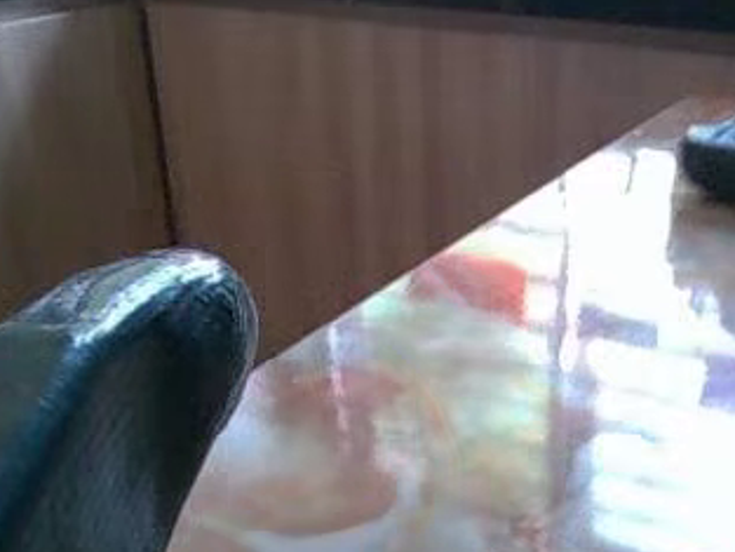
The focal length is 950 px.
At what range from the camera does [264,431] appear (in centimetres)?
34.4

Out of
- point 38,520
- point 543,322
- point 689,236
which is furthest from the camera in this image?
point 689,236

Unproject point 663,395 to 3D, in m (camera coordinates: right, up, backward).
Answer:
(0.112, -0.045, -0.345)

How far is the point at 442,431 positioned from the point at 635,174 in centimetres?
31.8

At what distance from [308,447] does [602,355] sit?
128 millimetres

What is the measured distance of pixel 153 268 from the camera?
9.1 centimetres

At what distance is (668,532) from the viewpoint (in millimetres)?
273

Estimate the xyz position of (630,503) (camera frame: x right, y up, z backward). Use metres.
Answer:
(0.082, -0.071, -0.286)

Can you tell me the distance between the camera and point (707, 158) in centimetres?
52.1

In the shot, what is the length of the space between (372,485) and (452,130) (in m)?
0.925

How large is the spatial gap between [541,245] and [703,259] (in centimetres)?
8.6

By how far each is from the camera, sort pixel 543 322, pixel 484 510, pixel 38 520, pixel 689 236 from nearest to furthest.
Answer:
pixel 38 520 < pixel 484 510 < pixel 543 322 < pixel 689 236

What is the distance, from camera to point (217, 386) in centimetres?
9.5

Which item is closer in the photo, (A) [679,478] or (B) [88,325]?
(B) [88,325]

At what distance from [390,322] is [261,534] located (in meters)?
0.146

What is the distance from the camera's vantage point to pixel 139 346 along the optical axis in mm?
79

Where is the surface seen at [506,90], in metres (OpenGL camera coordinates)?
(0.169, 0.225, -1.125)

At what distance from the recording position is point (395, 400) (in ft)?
1.171

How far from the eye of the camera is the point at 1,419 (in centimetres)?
6.7

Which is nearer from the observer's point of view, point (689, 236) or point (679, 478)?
point (679, 478)

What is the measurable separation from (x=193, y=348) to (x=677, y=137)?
0.629m

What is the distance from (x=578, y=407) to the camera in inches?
13.52

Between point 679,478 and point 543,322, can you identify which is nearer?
point 679,478
